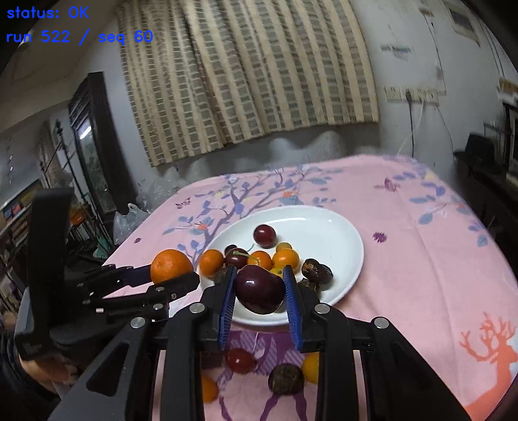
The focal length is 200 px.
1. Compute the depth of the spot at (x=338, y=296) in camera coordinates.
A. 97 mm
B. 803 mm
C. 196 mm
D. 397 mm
C. 196 mm
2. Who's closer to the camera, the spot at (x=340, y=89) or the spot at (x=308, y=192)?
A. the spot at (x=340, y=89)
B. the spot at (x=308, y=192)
B. the spot at (x=308, y=192)
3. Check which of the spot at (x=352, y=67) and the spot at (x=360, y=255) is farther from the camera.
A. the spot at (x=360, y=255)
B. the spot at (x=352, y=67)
B. the spot at (x=352, y=67)
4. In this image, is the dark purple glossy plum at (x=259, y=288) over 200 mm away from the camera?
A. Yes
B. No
B. No
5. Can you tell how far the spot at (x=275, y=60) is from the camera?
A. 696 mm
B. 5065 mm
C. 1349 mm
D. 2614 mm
A. 696 mm
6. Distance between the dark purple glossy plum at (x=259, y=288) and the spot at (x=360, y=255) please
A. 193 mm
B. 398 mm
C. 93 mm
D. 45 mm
A. 193 mm
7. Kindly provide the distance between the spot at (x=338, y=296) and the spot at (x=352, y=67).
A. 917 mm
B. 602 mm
A. 917 mm
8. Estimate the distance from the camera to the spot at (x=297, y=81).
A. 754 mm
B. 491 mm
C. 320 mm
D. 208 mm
A. 754 mm
